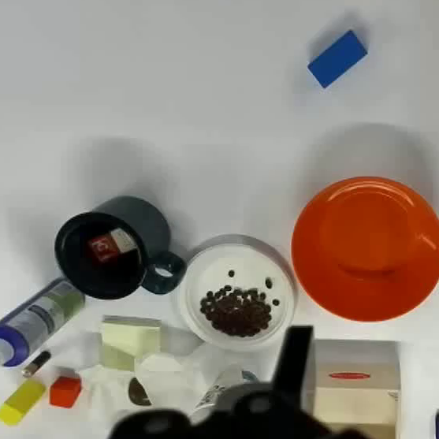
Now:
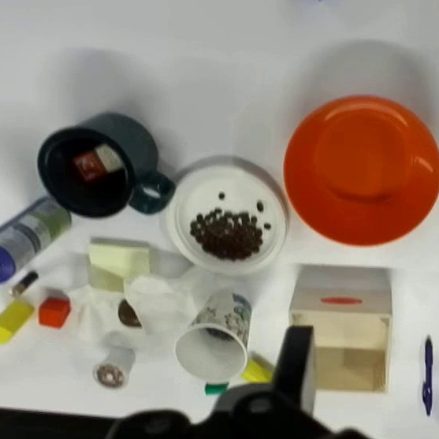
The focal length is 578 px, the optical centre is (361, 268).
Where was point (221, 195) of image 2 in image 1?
[231, 272]
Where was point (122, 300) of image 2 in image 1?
[132, 379]
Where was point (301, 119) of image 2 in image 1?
[308, 199]
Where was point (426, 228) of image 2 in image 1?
[432, 301]
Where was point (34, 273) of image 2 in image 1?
[47, 353]
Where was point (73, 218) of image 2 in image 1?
[87, 298]
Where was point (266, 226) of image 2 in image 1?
[274, 302]
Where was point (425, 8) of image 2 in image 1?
[423, 95]
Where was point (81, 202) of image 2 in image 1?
[95, 283]
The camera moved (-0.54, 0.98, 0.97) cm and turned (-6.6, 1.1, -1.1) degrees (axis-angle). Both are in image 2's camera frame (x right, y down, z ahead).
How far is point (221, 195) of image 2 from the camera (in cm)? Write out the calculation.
Match in image 1: (231, 272)
Lens distortion: small
Without the rotation = (231, 272) rotated by (6.6, -1.1, 1.1) degrees = (219, 202)
Parallax in y = 202 - 195 = 7 px, too small to triangulate
Depth ≈ 71.5 cm
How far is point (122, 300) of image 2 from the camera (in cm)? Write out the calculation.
Match in image 1: (132, 379)
Lens distortion: small
Without the rotation = (132, 379) rotated by (6.6, -1.1, 1.1) degrees = (121, 307)
Parallax in y = 307 - 300 = 7 px, too small to triangulate
Depth ≈ 76.6 cm
